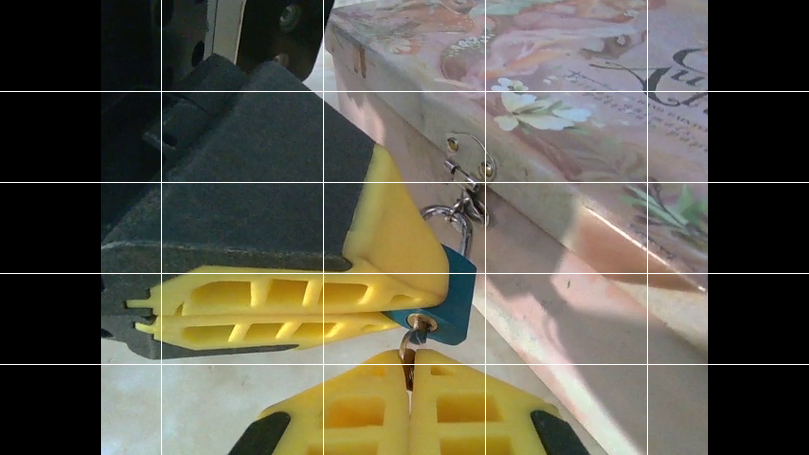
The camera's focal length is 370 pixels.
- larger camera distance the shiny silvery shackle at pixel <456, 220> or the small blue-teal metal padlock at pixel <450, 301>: the shiny silvery shackle
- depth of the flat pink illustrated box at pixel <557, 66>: 5.4 inches
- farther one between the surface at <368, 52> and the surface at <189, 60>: the surface at <368, 52>
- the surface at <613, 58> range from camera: 5.6 inches
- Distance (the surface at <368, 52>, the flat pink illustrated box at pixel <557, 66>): 2.9 inches
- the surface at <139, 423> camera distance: 5.2 inches
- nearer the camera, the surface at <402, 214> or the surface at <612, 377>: the surface at <402, 214>
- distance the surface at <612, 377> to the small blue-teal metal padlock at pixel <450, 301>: 2.2 inches
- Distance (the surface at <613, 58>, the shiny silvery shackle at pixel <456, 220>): 3.5 inches
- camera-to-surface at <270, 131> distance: 2.9 inches
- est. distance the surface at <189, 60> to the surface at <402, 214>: 2.5 inches
